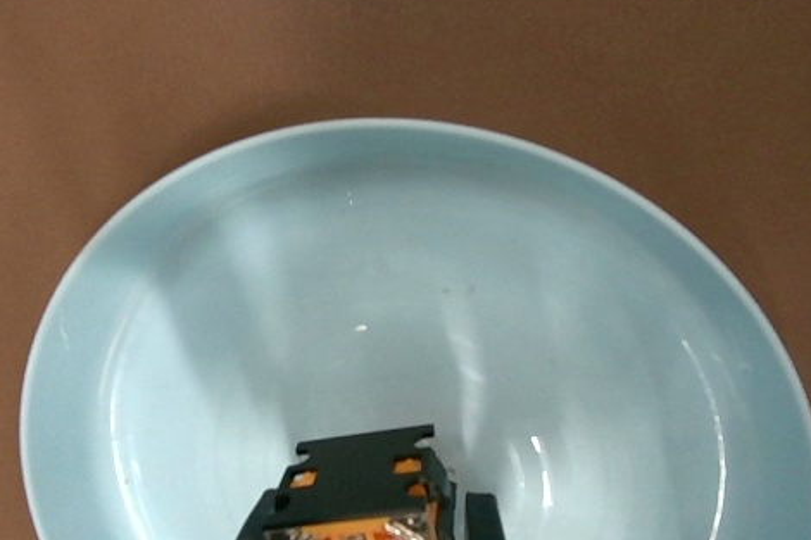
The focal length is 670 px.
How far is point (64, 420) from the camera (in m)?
0.165
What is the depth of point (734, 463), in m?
0.150
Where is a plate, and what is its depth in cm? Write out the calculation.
Location: (354, 275)
Endpoints: (37, 337), (810, 415)
Span in pixels = √((810 - 37)² + (415 - 337)²) = 777 px
Real span ≈ 16.7 cm
Distance = focal length · real span / span in pixels = 670 · 16.7 / 777 = 14.4 cm
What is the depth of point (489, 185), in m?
0.137
